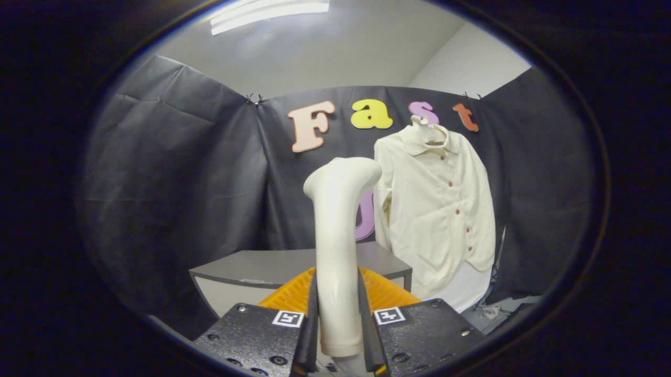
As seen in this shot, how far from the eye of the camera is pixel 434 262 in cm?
40.5

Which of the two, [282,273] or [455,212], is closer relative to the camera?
[282,273]

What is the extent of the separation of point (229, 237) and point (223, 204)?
0.501 ft

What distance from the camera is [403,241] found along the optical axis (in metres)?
0.427

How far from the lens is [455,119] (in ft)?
2.918

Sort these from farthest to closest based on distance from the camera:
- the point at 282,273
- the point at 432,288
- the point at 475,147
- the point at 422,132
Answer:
the point at 475,147, the point at 422,132, the point at 432,288, the point at 282,273

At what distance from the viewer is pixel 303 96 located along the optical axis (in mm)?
922

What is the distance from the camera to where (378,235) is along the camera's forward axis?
20.94 inches

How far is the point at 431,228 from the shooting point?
433mm

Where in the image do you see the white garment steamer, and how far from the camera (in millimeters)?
(335, 230), 137 millimeters

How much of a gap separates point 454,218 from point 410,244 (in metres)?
0.177

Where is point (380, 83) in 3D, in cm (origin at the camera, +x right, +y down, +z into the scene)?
(67.7, -211.6, 219.4)

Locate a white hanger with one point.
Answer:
(427, 128)

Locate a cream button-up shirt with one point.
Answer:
[437,209]

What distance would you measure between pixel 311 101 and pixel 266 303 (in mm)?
1128

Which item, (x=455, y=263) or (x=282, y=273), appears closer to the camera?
(x=282, y=273)

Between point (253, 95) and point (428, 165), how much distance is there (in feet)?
3.807

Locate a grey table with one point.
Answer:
[283,264]

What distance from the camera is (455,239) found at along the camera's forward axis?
1.393ft

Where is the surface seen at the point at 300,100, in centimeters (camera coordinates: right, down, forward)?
(-24.7, -68.7, 91.3)

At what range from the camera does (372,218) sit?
2.582 ft
